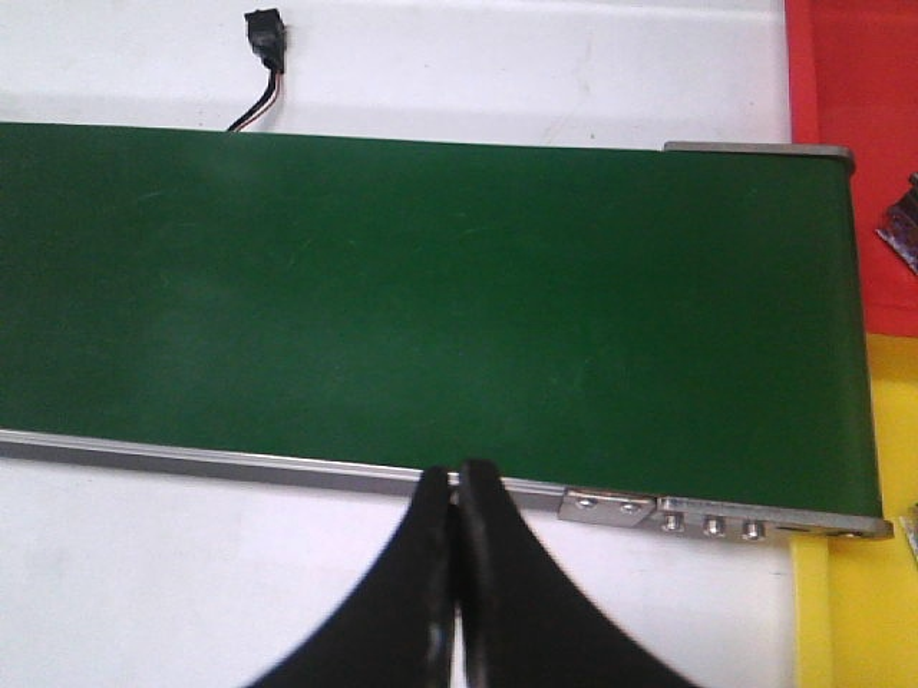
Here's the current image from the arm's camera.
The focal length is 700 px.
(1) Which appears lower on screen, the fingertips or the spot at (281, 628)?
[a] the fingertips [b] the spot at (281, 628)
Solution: [b]
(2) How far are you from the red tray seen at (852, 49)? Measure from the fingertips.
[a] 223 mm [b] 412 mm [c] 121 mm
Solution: [b]
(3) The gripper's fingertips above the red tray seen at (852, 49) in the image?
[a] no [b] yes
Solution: [a]
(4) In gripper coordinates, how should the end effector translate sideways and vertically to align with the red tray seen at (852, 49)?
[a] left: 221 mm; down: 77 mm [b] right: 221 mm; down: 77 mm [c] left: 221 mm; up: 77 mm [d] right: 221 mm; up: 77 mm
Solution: [d]
